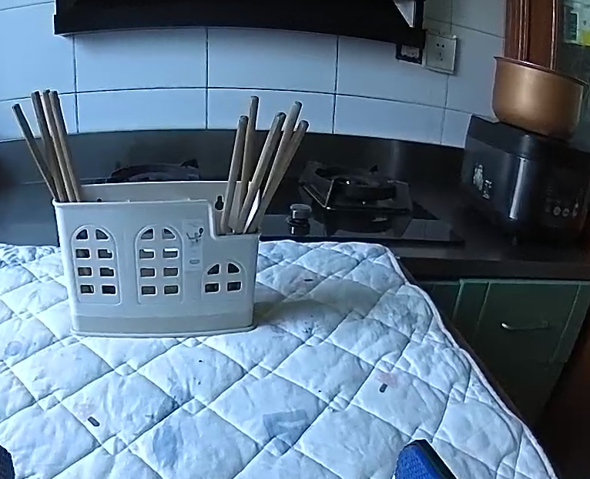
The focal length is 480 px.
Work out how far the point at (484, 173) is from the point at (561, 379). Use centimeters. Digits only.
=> 53.5
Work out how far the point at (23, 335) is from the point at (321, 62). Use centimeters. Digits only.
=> 99.9
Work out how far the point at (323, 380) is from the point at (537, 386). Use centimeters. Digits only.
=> 83.1
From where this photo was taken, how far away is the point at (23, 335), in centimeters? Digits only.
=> 42.3
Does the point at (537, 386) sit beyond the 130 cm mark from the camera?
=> no
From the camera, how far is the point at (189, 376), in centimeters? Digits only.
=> 40.0
